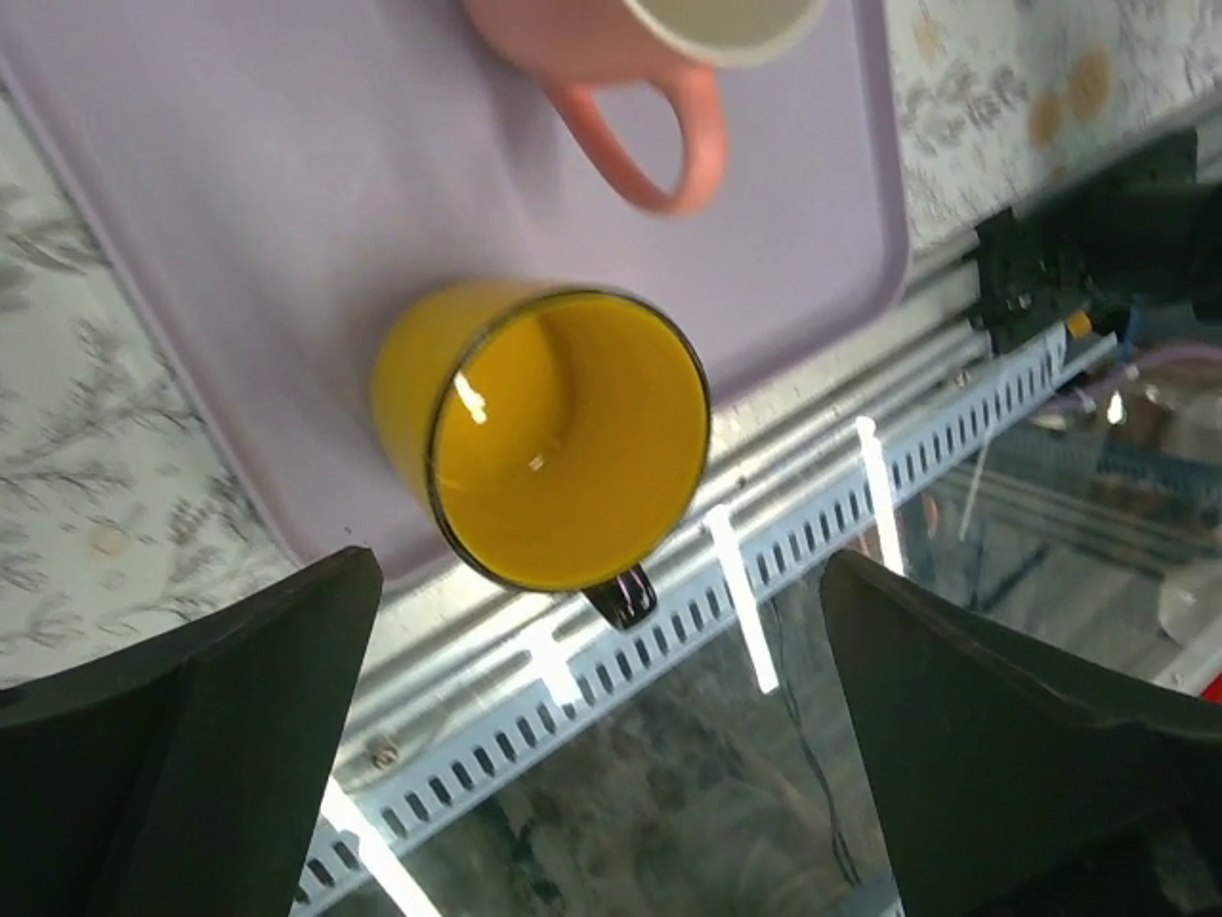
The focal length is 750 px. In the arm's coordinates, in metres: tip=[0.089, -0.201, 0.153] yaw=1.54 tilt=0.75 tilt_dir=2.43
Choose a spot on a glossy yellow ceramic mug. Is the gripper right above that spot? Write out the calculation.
Glossy yellow ceramic mug: pixel (541, 409)
Spot straight below the gripper: (399, 413)
Gap right in the image ≈ 0.050 m
Gap up in the image ≈ -0.002 m
Image right, in the arm's axes = (cos(yaw), sin(yaw)) = (cos(1.54), sin(1.54)) = (0.031, 1.000)
Image up, in the arm's axes = (-sin(yaw), cos(yaw)) = (-1.000, 0.031)
Move = gap right × image right + gap up × image up = 0.050 × (0.031, 1.000) + (-0.002) × (-1.000, 0.031) = (0.004, 0.050) m
Goal = tip + move = (0.089, -0.201) + (0.004, 0.050) = (0.093, -0.151) m
Distance to move = √(0.004² + 0.050²) = 0.050 m
Lined up (within 0.02 m)? 0.050 ≥ 0.02, so no
